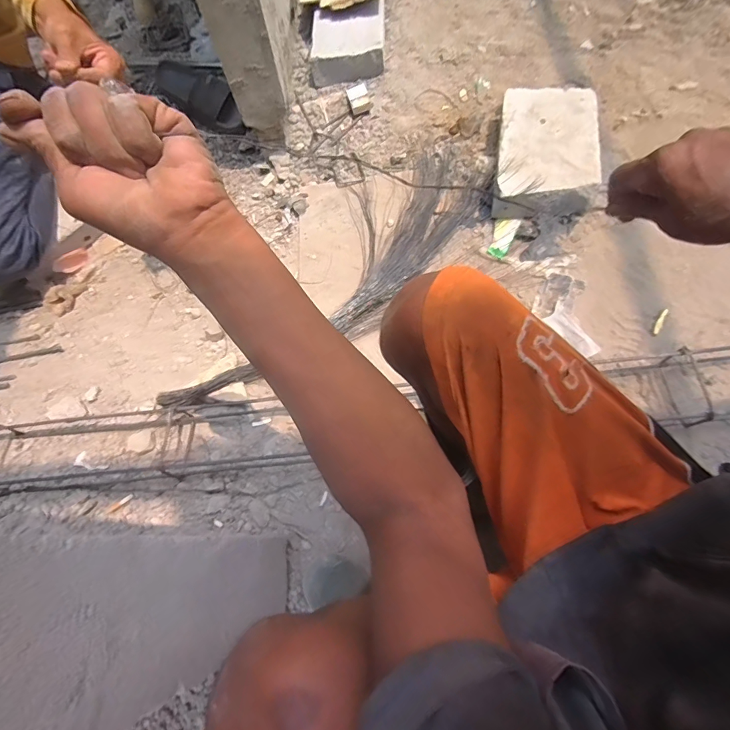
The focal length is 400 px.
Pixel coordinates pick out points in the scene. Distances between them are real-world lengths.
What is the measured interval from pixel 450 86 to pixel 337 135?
12.90 inches

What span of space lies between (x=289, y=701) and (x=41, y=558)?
14.7 cm

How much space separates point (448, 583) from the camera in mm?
240

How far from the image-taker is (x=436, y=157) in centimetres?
95.7

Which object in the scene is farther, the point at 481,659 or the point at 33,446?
the point at 33,446

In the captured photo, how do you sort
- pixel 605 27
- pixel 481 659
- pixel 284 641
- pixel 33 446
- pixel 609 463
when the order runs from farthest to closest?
pixel 605 27 > pixel 33 446 > pixel 609 463 > pixel 284 641 > pixel 481 659

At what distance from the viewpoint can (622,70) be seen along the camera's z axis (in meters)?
0.987

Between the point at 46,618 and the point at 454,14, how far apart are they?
4.993 ft

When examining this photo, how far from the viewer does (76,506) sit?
0.682m

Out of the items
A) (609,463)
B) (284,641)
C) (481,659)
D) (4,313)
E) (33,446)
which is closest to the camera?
(481,659)

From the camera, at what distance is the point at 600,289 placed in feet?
2.633

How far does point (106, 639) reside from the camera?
0.795 ft

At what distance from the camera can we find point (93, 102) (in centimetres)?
21.0

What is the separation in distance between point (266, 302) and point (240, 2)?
2.532 feet

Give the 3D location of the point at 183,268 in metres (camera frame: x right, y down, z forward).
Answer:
(-0.115, -0.062, 0.252)

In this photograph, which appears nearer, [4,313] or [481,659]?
[481,659]

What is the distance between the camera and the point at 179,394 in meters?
0.738

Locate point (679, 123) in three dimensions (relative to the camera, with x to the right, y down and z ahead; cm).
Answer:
(71.2, -54.7, 90.3)

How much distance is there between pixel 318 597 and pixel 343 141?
102.7 centimetres

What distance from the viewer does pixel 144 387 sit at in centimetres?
81.0

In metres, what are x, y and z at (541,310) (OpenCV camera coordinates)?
(0.351, -0.110, 0.798)

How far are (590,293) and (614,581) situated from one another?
60.6cm
